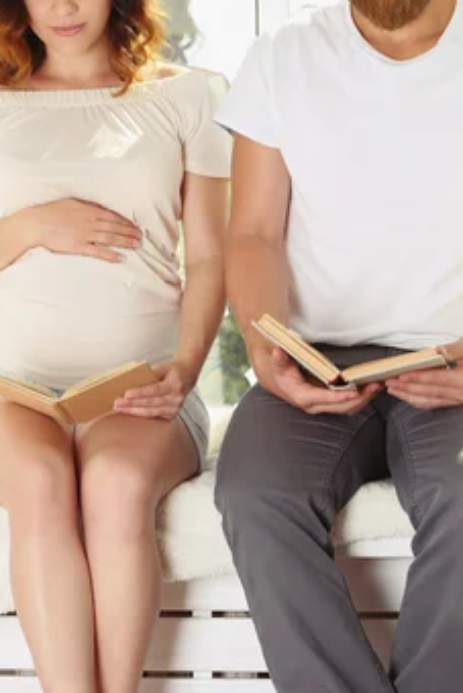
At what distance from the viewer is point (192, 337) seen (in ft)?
7.68

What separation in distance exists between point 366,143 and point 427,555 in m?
0.64

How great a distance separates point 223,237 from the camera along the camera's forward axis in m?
2.45

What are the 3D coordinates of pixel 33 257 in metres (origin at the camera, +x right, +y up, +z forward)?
(-0.29, 0.13, 2.40)

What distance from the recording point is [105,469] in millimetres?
2086

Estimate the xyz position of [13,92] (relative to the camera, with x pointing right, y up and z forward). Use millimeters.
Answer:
(-334, 389, 2477)

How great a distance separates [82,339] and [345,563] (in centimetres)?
52

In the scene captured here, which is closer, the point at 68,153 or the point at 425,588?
the point at 425,588

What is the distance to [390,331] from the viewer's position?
2.30 meters

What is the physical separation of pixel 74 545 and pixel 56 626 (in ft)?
0.37

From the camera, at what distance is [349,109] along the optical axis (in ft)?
7.59

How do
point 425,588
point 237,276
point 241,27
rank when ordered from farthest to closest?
point 241,27 > point 237,276 > point 425,588

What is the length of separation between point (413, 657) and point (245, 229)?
2.30 ft

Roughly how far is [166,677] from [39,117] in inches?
34.0

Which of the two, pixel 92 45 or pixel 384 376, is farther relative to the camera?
pixel 92 45

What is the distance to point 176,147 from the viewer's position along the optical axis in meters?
2.45

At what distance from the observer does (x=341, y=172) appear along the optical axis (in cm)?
231

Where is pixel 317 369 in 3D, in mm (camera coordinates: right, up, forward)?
(105, -29, 1975)

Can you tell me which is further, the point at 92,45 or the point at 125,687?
the point at 92,45

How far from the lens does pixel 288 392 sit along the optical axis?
2.09 metres

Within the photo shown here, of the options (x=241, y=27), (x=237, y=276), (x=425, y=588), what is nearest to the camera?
(x=425, y=588)

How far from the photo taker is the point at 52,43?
2.44m

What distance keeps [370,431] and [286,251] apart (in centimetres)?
34
